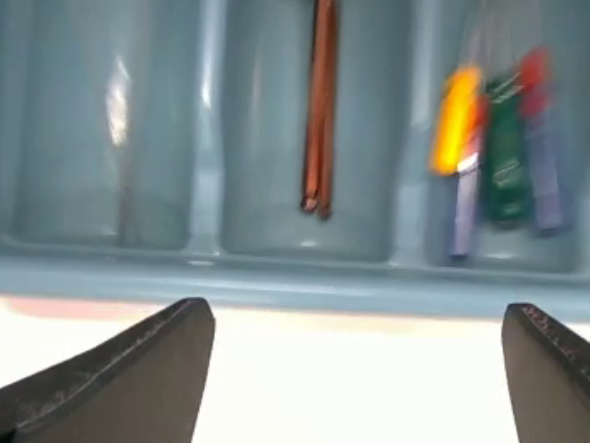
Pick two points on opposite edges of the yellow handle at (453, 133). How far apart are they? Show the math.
Actual span ≈ 7.8 cm
Edge pixels: (445, 175), (466, 68)
Span in the image = sqrt((466 - 445)^2 + (175 - 68)^2) = 109 px
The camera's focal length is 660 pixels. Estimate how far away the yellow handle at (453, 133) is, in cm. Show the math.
Distance = focal length * actual span / span in the image = 660 * 7.8 / 109 = 47.2 cm
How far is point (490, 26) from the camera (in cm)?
48.1
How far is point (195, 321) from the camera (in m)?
0.14
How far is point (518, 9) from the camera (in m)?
0.48
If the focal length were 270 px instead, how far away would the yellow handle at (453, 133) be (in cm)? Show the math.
Distance = focal length * actual span / span in the image = 270 * 7.8 / 109 = 19.3 cm
